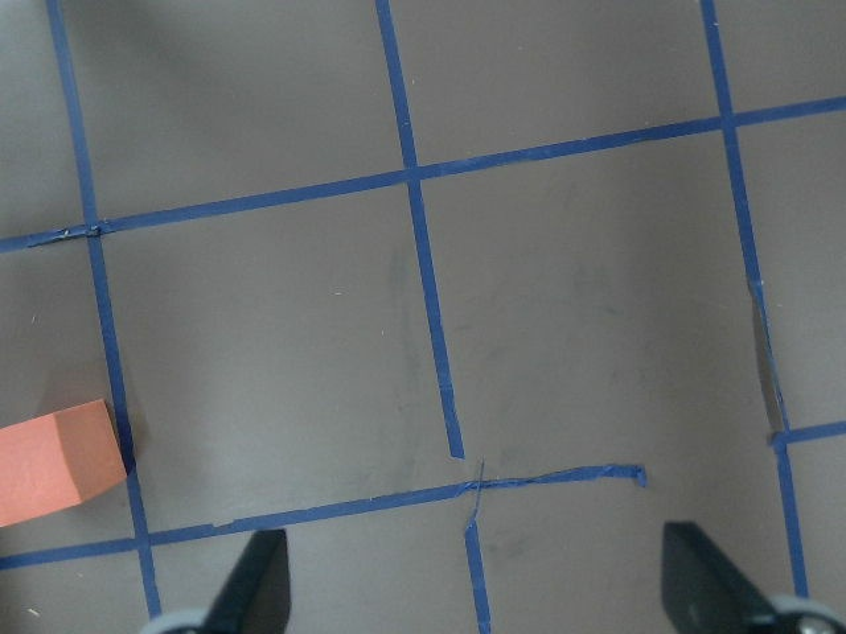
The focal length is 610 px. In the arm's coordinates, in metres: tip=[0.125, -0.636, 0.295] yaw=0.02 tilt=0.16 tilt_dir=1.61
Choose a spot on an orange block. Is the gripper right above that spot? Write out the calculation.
Orange block: at (60, 456)
Spot straight below the gripper: (448, 416)
Gap right in the image: about -0.256 m
Gap up in the image: about -0.014 m
Image right, in the arm's axes = (cos(yaw), sin(yaw)) = (cos(0.02), sin(0.02)) = (1.000, 0.020)
Image up, in the arm's axes = (-sin(yaw), cos(yaw)) = (-0.020, 1.000)
Move = gap right * image right + gap up * image up = -0.256 * (1.000, 0.020) + (-0.014) * (-0.020, 1.000) = (-0.256, -0.019) m
Goal = tip + move = (0.125, -0.636) + (-0.256, -0.019) = (-0.131, -0.655) m
Length of the move = sqrt((-0.256)^2 + (-0.019)^2) = 0.257 m
Lined up (within 0.02 m)? 0.257 >= 0.02, so no
